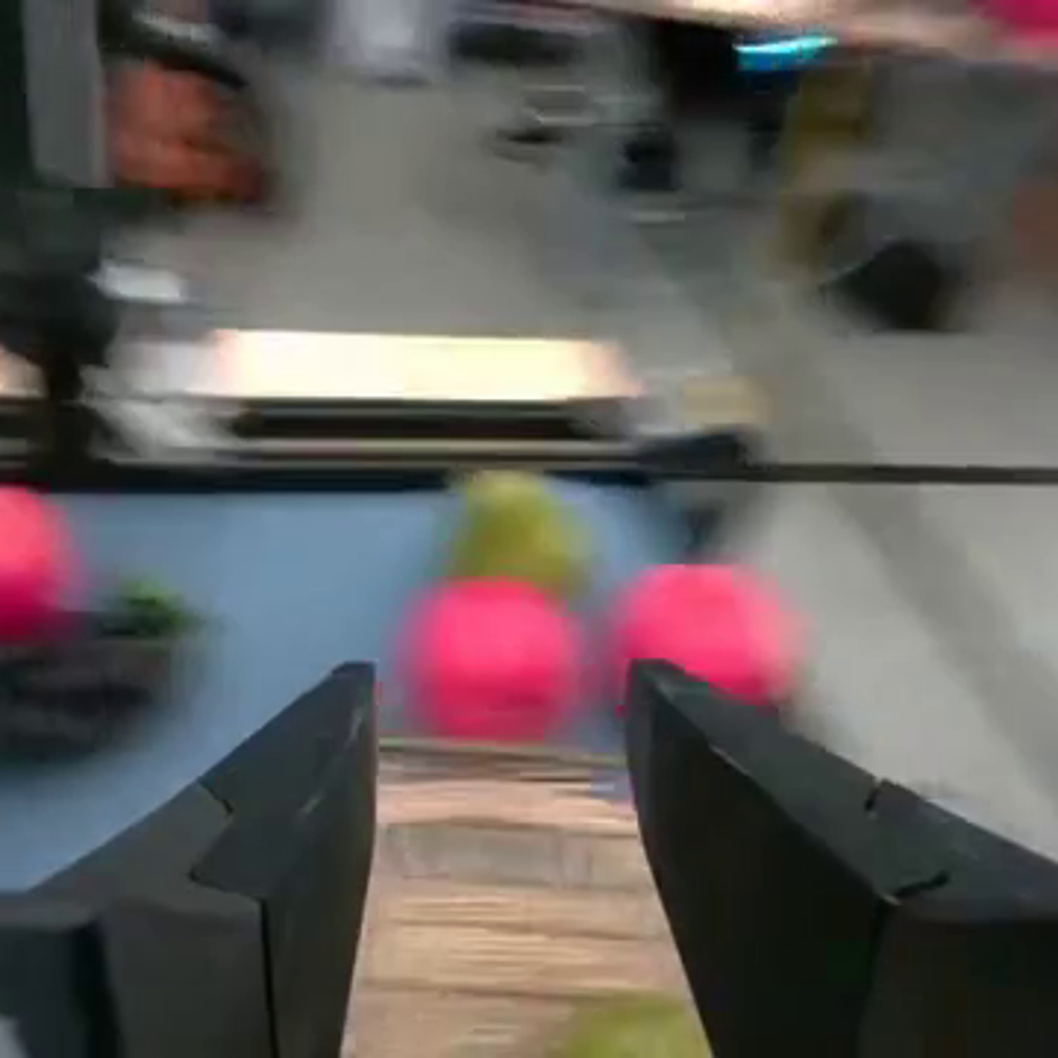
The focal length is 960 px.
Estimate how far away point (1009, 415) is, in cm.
231.2
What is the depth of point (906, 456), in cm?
213.5
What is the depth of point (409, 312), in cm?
235.9
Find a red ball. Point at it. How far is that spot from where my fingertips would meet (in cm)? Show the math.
Where the fingertips would meet: at (496, 697), depth ≈ 10.9 cm
Red ball: at (492, 650), depth ≈ 40.6 cm
Ahead = object depth - fingertip depth = 40.6 - 10.9 = 29.7 cm
Right of the fingertips ≈ 2.7 cm
Down from the fingertips ≈ 3.1 cm
Straight-line distance = sqrt(ahead^2 + right^2 + down^2) = sqrt(29.7^2 + 2.7^2 + 3.1^2) = 30.0 cm
